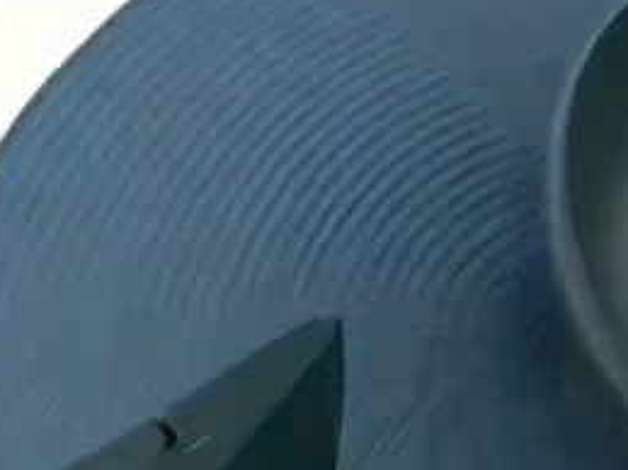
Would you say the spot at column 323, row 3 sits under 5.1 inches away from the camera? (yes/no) no
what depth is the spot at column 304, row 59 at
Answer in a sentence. The distance from the camera to the spot at column 304, row 59 is 10.0 inches.
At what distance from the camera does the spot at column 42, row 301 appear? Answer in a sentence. Along the camera's viewing axis, the spot at column 42, row 301 is 9.0 inches out.
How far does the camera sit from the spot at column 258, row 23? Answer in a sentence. The camera sees the spot at column 258, row 23 at a depth of 10.2 inches.
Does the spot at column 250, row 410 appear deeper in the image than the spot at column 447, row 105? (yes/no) no
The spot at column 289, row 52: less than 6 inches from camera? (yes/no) no
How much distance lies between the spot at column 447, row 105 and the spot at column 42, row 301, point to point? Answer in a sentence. From the spot at column 447, row 105 to the spot at column 42, row 301 it is 5.1 inches.
